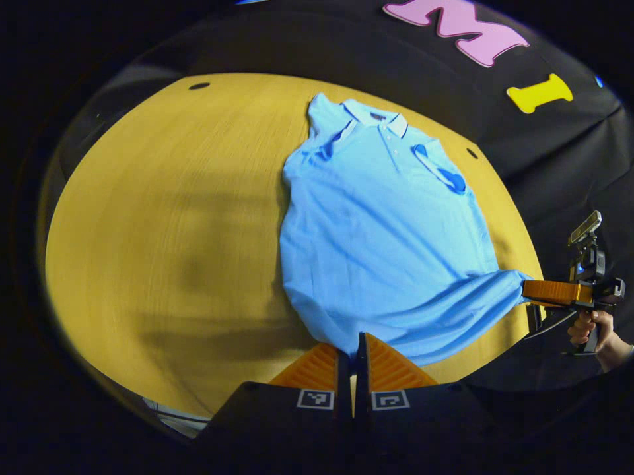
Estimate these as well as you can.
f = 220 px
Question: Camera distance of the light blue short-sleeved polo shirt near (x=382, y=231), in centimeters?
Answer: 23.3 centimeters

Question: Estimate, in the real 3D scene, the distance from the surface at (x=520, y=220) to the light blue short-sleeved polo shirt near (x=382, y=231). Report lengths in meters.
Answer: 0.593 meters

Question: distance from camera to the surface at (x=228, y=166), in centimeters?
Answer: 22.9 centimeters

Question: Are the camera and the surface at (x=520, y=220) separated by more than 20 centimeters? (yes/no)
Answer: yes

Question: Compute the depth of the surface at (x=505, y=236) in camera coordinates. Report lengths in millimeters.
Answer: 340 millimeters

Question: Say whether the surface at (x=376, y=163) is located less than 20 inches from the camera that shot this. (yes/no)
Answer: yes

